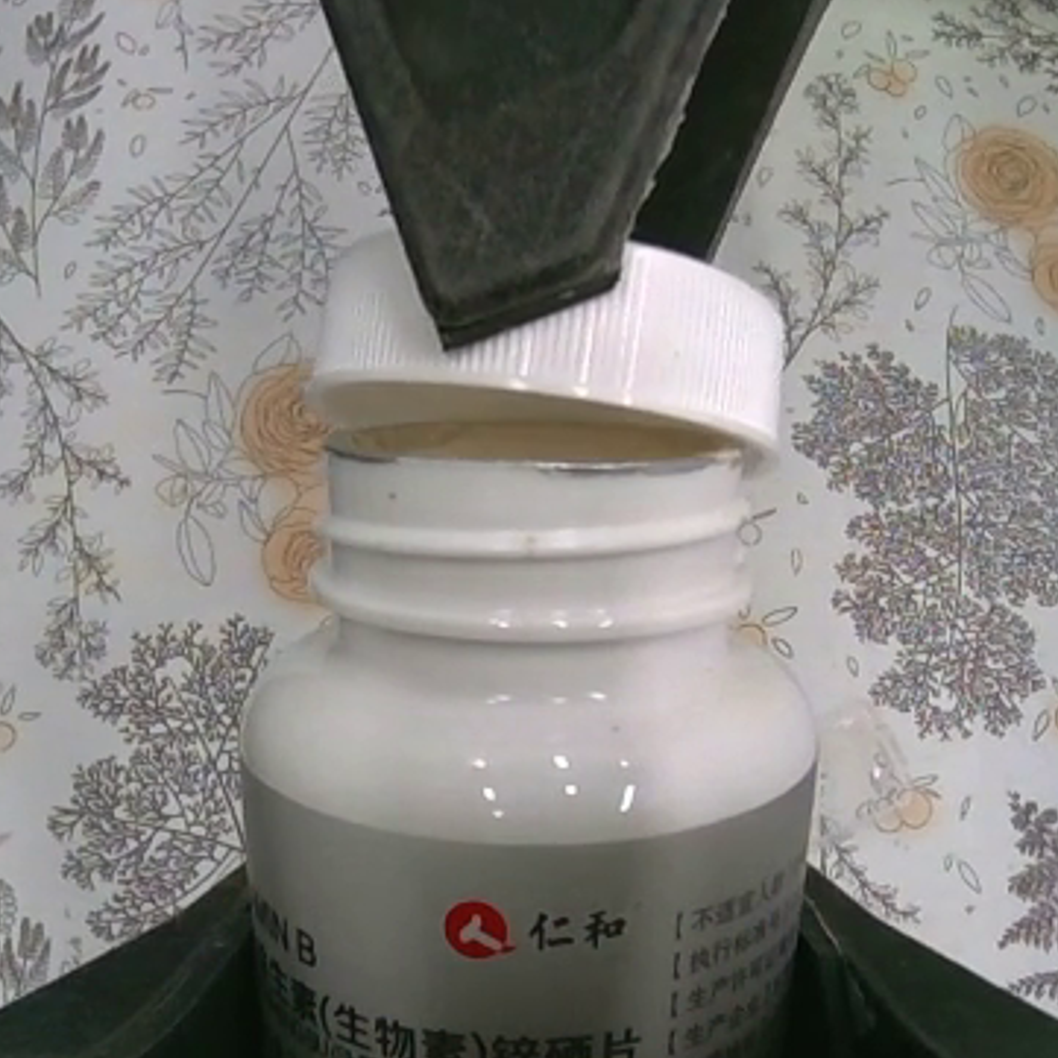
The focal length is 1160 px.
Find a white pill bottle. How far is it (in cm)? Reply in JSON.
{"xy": [529, 772], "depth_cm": 8.1}
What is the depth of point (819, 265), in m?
0.35
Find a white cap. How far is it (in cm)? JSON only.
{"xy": [678, 347], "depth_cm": 8.2}
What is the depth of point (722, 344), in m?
0.08
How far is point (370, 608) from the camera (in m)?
0.08
